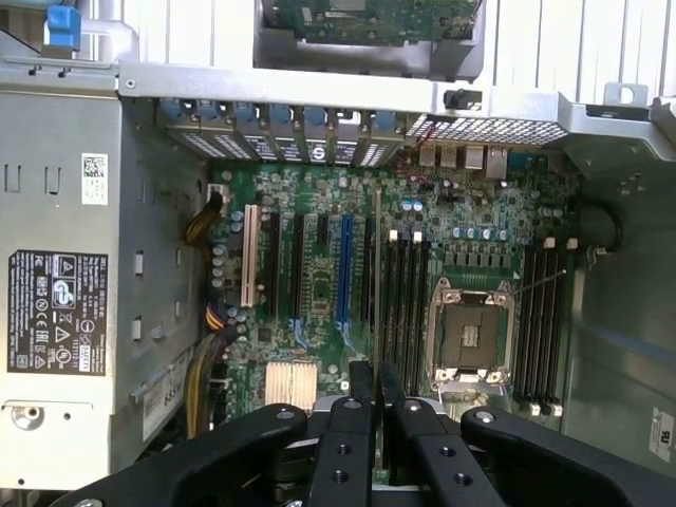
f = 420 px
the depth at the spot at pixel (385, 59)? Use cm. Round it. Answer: 37cm
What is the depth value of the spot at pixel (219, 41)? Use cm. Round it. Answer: 37cm
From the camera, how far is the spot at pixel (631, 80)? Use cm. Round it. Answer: 39cm
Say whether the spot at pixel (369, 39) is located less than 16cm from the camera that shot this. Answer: no
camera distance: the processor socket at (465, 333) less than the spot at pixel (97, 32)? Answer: no
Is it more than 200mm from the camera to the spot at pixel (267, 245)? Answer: yes
